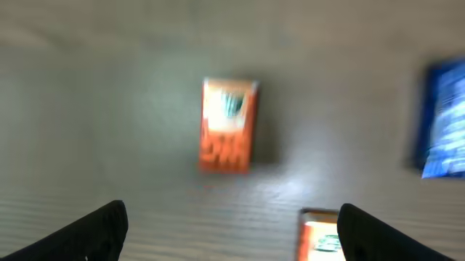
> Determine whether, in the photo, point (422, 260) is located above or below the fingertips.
Point (422, 260) appears below the fingertips in the photo.
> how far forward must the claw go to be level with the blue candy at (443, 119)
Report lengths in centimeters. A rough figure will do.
8cm more.
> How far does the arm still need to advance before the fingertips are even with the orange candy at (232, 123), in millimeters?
81mm in the pointing direction.
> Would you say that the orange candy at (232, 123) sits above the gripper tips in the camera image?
Yes.
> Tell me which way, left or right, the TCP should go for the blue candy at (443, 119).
Should be right.
